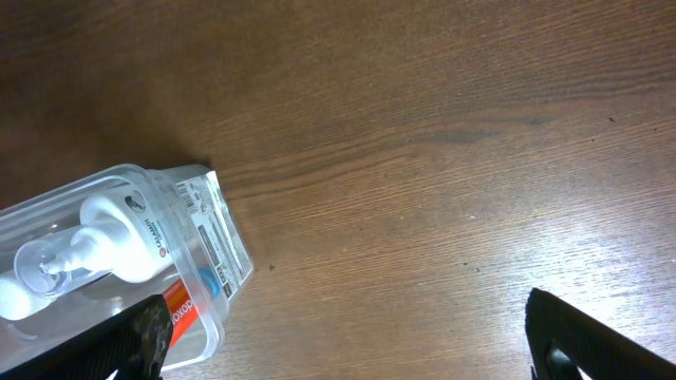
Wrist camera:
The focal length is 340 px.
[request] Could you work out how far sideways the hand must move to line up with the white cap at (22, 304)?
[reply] left 18.5 centimetres
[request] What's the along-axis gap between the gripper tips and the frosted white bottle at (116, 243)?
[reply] roughly 8.9 centimetres
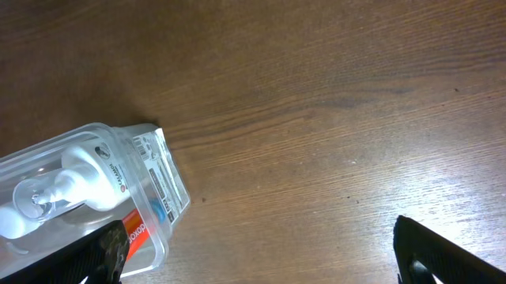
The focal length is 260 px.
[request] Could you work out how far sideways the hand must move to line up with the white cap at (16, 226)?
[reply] left 18.6 centimetres
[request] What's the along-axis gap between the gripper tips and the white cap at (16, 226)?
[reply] roughly 8.2 centimetres
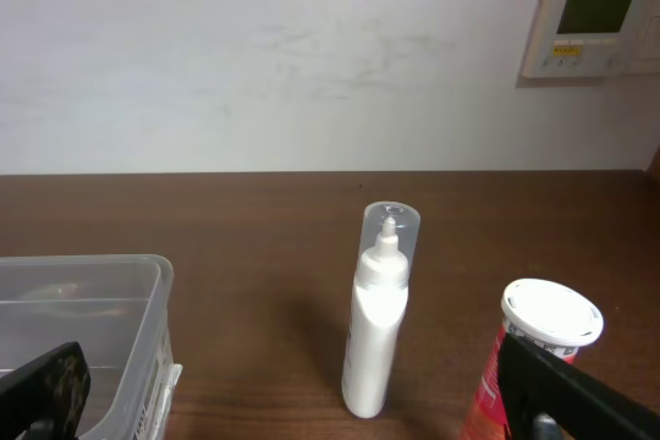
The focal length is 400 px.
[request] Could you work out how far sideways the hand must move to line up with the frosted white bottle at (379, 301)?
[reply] right 5.6 centimetres
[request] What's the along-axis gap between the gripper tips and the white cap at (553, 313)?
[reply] roughly 5.5 centimetres
